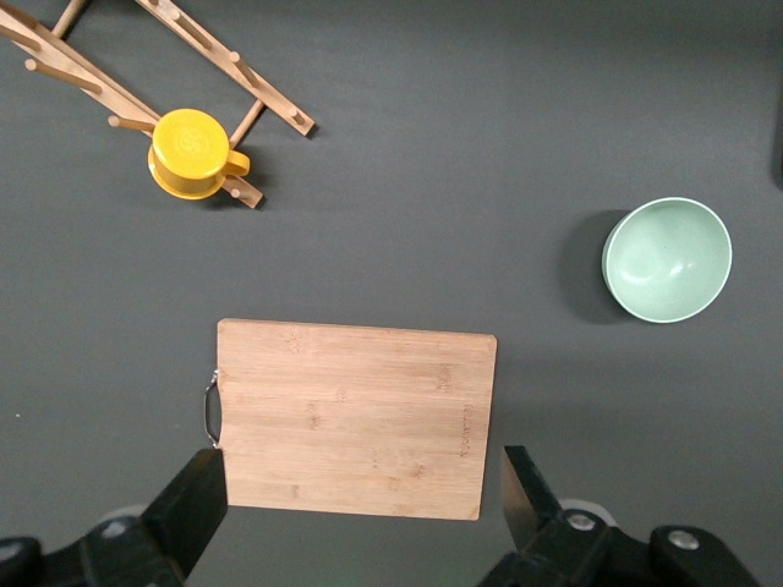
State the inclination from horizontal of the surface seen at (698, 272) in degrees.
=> 58
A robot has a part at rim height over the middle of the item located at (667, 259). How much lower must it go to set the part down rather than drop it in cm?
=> 4.8
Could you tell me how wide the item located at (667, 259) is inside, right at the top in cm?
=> 12.2
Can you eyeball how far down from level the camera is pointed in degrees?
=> 82
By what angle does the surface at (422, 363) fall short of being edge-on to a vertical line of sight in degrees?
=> 89
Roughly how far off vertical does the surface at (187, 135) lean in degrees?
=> 63
